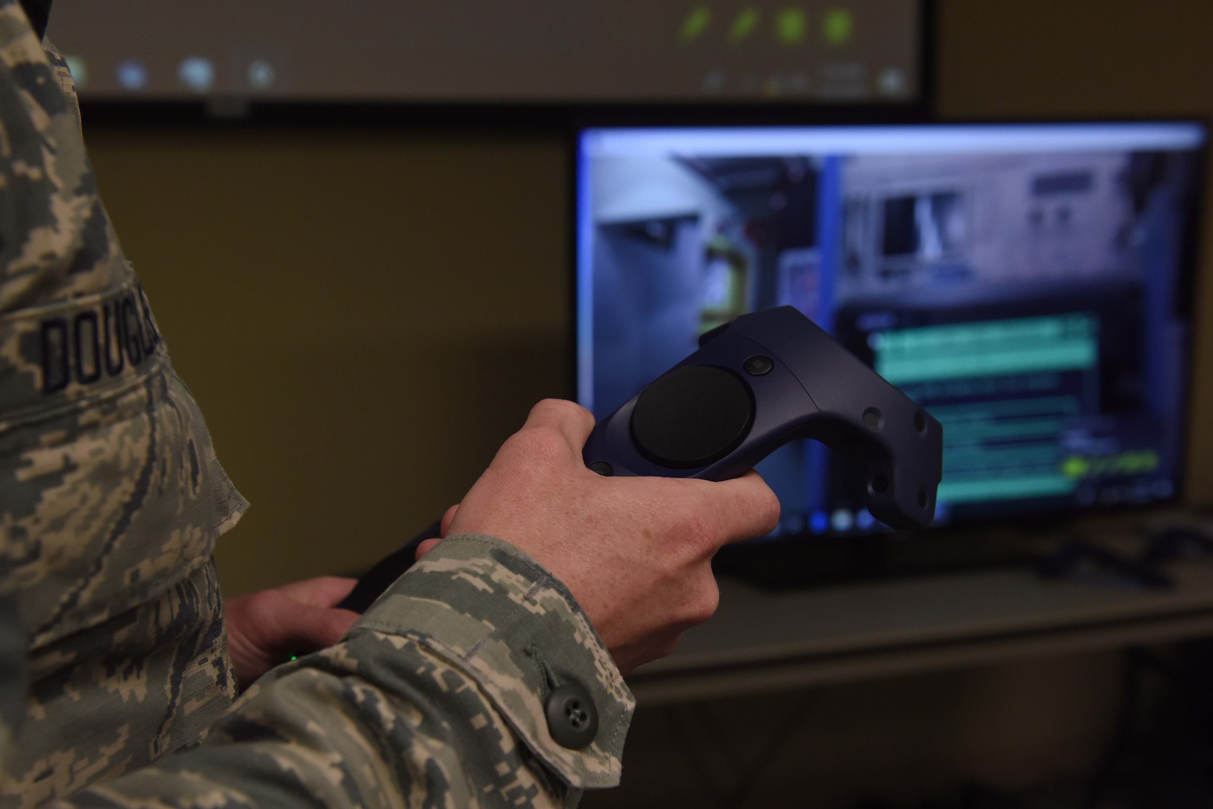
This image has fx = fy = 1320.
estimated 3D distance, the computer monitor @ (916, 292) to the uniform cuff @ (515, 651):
664 millimeters
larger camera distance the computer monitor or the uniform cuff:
The computer monitor
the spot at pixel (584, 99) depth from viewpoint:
1020 millimeters
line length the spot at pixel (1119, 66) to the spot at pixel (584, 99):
495 millimeters
